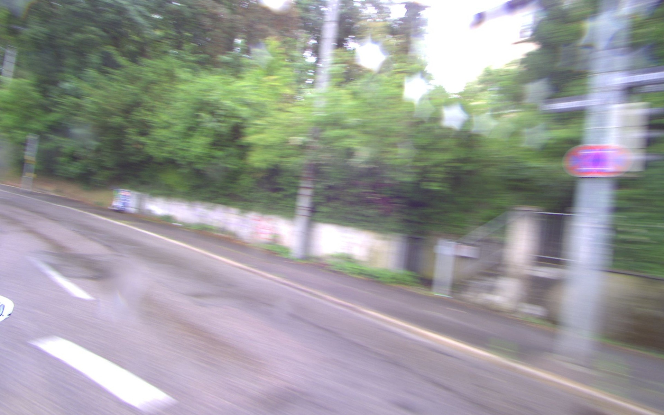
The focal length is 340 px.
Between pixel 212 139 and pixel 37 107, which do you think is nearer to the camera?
pixel 212 139

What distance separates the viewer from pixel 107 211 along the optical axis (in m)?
16.5

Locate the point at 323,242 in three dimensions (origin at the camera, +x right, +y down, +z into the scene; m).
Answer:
(-0.30, 0.70, 9.87)

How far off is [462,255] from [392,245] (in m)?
1.73

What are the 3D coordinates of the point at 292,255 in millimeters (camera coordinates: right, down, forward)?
(-1238, 1130, 10256)

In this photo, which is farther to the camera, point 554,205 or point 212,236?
point 212,236

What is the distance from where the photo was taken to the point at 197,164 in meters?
12.0

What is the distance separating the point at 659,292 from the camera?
17.0ft

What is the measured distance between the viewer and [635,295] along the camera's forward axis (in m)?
5.36

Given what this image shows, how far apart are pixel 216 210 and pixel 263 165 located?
4356 millimetres

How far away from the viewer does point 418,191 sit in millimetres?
8629

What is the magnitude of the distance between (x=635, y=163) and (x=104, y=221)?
15706mm

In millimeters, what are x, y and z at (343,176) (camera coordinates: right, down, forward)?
(270, -1043, 9085)

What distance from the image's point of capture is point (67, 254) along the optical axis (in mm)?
6996

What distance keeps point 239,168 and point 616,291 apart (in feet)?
36.5

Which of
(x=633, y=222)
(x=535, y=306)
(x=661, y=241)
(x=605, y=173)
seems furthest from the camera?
(x=535, y=306)

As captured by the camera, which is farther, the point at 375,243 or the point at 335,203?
the point at 335,203

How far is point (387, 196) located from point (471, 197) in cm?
216

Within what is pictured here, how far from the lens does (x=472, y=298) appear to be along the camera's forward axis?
6997 mm

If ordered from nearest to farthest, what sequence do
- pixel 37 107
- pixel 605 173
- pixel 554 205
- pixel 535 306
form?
pixel 605 173 → pixel 535 306 → pixel 554 205 → pixel 37 107

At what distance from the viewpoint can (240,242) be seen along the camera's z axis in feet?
39.7

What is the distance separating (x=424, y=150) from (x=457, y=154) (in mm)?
1284

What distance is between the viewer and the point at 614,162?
4240 mm
